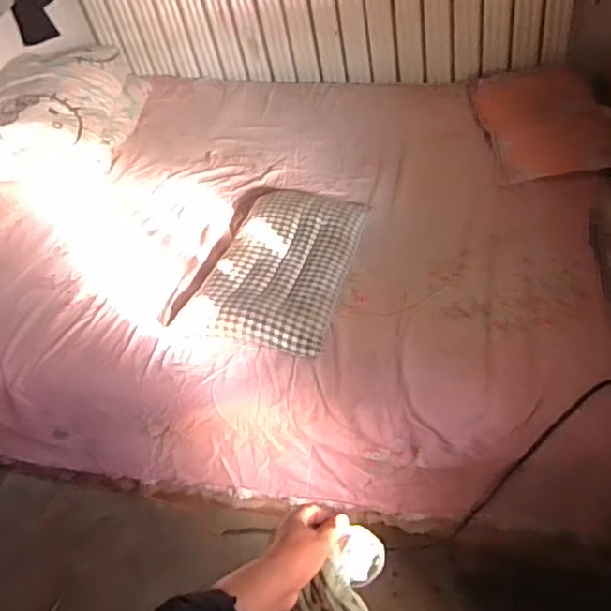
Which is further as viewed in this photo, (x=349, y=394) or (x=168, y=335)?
(x=168, y=335)

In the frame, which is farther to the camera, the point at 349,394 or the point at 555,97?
the point at 555,97

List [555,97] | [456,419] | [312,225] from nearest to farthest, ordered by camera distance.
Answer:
[456,419], [312,225], [555,97]

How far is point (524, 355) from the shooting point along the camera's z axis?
3.711 ft

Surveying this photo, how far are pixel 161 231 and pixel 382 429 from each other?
0.876 meters

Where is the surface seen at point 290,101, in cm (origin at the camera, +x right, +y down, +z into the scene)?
(-3.8, -76.4, 205.5)

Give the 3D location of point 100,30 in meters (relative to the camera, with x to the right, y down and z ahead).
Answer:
(-0.757, -1.058, 2.186)

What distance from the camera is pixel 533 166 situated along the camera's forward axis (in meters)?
1.655

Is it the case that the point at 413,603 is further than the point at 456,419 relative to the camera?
Yes

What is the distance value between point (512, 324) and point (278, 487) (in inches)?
26.15

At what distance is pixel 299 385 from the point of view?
1209 millimetres

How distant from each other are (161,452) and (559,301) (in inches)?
38.91

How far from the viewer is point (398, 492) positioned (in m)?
1.245

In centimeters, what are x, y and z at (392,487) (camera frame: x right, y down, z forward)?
(20.3, 39.4, 123.7)

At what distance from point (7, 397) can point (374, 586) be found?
96.5 cm

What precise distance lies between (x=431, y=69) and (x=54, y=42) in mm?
1404

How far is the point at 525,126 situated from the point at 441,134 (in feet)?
0.881

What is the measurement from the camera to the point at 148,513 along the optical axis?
64.44 inches

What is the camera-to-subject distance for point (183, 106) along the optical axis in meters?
2.182

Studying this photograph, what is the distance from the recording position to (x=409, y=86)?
2023 mm

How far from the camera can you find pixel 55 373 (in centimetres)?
137.5

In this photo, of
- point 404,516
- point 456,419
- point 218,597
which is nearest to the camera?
point 218,597

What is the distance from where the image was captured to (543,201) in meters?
1.480
